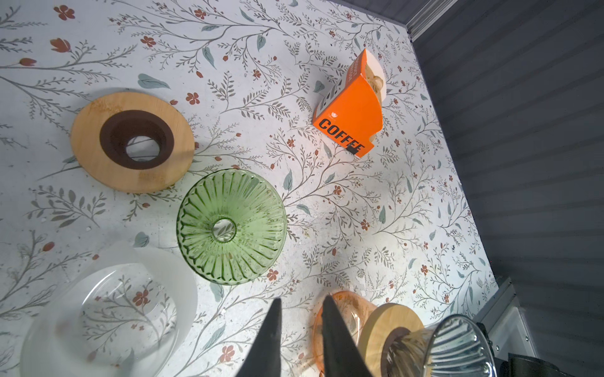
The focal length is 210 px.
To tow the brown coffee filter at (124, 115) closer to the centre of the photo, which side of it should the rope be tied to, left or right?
right

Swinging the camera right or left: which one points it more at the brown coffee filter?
left

